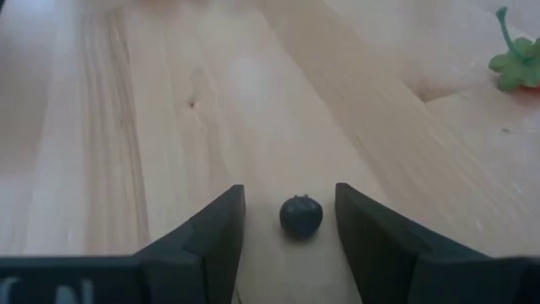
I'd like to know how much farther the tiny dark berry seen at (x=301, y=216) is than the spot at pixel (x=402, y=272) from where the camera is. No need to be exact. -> About 1 inch.
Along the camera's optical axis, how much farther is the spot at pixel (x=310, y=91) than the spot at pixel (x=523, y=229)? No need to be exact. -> About 2 inches.
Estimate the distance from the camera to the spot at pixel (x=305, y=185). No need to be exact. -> About 4 inches.
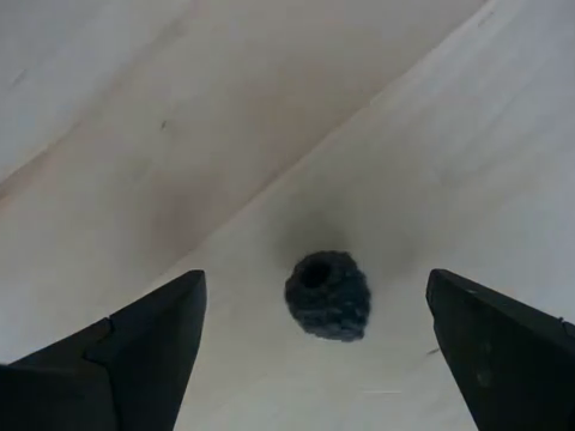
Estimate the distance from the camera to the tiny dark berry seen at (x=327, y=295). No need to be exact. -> About 4 inches.
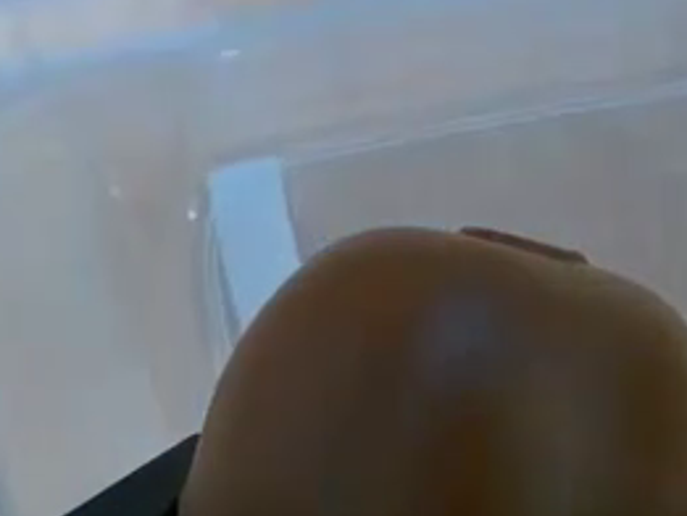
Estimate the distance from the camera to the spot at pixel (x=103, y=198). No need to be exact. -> About 5 inches.
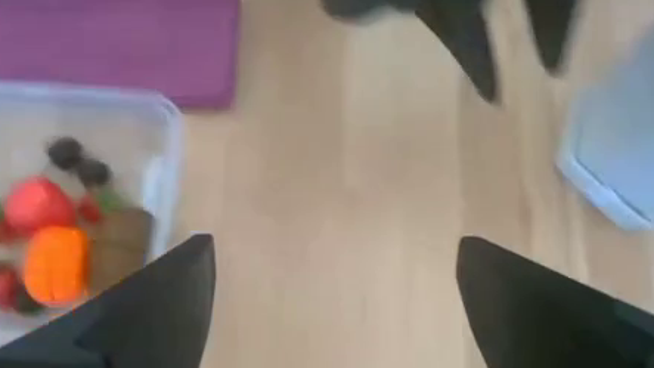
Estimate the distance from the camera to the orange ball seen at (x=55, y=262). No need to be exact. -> About 12 inches.
